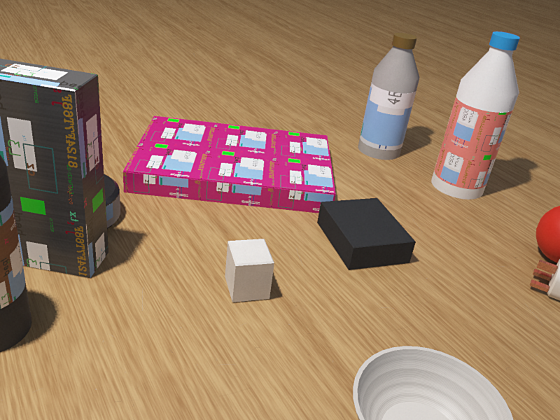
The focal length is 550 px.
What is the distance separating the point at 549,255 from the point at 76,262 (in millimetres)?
476

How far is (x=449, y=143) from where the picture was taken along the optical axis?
68.2 cm

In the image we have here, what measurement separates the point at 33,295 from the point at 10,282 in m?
0.078

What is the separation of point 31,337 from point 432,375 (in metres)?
0.307

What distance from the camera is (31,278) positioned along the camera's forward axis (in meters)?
0.480

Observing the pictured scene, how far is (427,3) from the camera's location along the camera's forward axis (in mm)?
1898

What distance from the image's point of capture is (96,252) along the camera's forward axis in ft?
1.617

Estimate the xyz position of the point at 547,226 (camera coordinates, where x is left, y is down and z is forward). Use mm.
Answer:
(-282, 17, 579)

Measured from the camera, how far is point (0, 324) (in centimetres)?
39.6

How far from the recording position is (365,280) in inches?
20.96

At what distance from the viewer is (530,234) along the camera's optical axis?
0.642 meters

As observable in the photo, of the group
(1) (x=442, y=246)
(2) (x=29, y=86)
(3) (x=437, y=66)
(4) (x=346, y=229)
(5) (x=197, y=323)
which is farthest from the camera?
(3) (x=437, y=66)

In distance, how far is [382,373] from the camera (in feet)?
1.327

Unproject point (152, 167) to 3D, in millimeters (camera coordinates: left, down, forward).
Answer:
(143, -48, 618)

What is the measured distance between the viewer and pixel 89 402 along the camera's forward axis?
37.9 cm

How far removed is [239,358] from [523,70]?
3.702 feet

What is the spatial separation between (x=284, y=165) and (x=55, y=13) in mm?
851

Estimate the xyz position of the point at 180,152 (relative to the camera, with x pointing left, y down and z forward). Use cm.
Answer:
(11.9, -6.9, 65.9)

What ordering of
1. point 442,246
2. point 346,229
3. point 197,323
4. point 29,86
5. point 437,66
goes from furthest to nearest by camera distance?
point 437,66
point 442,246
point 346,229
point 197,323
point 29,86

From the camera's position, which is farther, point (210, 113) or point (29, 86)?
point (210, 113)

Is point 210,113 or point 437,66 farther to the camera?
point 437,66

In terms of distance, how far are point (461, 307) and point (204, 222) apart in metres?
0.271
